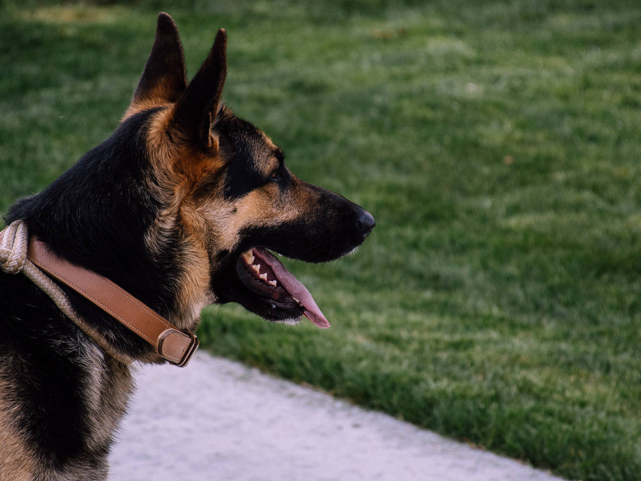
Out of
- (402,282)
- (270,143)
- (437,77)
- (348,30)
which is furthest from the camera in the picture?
(348,30)

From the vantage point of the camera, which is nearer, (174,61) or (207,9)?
(174,61)

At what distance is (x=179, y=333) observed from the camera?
514 cm

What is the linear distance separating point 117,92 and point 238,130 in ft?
47.4

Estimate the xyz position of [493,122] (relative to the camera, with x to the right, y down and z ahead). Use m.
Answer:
(1.76, -1.20, 17.94)

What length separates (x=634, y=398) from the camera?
9057mm

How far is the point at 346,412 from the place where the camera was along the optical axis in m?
8.81

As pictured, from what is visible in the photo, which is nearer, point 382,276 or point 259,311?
point 259,311

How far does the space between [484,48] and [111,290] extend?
17.6 m

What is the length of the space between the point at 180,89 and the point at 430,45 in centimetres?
1671

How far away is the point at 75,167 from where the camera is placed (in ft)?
17.9

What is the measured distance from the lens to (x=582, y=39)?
2214cm

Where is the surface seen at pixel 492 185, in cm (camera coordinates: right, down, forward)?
(153, -49, 1566)

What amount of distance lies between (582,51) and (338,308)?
10519mm

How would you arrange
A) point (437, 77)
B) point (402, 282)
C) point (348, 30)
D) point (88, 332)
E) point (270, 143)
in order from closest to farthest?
1. point (88, 332)
2. point (270, 143)
3. point (402, 282)
4. point (437, 77)
5. point (348, 30)

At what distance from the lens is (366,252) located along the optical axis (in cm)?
1391

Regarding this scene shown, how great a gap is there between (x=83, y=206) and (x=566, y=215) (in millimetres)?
9404

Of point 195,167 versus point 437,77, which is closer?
point 195,167

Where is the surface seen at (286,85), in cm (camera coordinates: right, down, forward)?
(-40, -181, 2057)

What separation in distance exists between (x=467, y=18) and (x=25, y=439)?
67.2ft

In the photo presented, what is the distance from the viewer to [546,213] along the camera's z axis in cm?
1433

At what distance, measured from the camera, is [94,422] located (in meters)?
5.01

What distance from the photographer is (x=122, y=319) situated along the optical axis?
16.4ft
